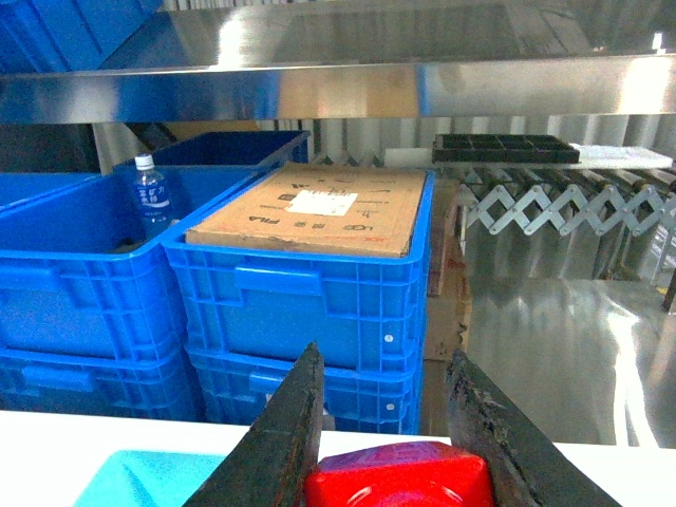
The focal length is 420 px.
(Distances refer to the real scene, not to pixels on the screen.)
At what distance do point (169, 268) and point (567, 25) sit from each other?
0.87 metres

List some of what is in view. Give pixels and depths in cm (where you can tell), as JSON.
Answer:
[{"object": "steel shelf", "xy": [338, 85]}, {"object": "folding roller conveyor", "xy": [571, 192], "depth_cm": 127.9}, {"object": "red block", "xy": [396, 475], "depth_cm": 7.2}, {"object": "shiny floor", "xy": [548, 349]}]

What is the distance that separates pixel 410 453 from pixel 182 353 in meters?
0.56

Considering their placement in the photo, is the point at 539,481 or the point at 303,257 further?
the point at 303,257

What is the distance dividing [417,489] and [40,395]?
72.0 cm

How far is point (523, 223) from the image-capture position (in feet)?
4.29

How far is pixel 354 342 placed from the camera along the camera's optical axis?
513 mm

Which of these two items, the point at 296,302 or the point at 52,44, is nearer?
the point at 296,302

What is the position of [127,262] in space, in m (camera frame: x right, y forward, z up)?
(-0.248, 0.484, 0.001)

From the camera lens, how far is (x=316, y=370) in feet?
0.28

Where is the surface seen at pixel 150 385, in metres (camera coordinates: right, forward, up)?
(-0.258, 0.564, -0.162)

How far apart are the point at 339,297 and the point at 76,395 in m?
0.42

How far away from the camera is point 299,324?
1.704 ft

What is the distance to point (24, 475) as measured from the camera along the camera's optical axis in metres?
0.47

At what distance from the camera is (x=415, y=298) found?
0.50 meters

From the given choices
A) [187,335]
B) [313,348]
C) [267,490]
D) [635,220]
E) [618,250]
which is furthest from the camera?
[618,250]

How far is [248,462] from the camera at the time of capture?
2.57 inches

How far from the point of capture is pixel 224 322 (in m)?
0.54
